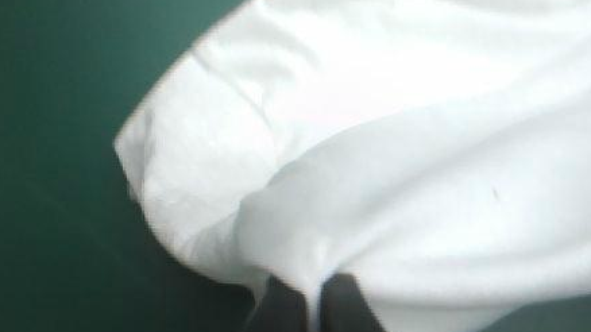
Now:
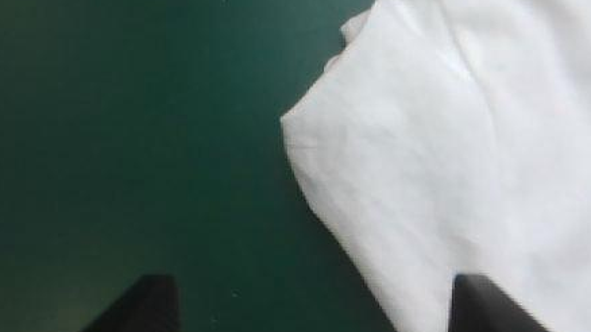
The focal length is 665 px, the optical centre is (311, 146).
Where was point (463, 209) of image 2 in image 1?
out of view
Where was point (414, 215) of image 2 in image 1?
out of view
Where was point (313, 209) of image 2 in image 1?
out of view
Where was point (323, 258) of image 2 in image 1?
out of view
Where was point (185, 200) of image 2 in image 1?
out of view
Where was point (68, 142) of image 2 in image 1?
out of view
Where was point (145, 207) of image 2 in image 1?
out of view
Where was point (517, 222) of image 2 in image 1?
out of view
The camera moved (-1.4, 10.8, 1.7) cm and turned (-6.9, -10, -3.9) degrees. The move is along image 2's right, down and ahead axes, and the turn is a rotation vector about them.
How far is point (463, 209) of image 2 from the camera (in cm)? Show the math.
Match in image 1: out of view, so can't triangulate
Depth by eye ≈ 27.4 cm
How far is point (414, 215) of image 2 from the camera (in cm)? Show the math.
Match in image 1: out of view, so can't triangulate
Depth by eye ≈ 27.6 cm
